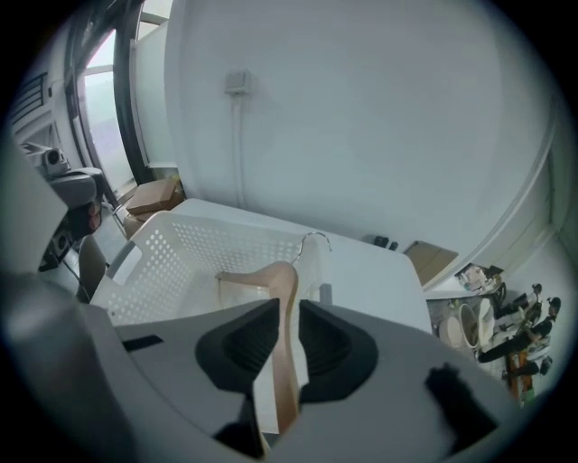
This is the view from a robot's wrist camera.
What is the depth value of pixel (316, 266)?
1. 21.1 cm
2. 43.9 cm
1.

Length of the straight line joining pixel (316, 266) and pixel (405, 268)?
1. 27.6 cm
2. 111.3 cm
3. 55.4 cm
3.

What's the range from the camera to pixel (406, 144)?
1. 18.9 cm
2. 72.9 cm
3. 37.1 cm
3.

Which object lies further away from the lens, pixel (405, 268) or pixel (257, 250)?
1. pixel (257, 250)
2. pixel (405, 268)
2.

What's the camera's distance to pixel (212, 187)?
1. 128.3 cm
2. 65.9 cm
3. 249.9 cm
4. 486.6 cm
2.

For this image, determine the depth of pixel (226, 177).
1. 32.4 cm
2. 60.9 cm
2.

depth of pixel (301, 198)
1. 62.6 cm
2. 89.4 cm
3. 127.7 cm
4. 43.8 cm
1.

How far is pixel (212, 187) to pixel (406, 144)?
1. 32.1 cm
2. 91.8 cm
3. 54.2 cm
2.

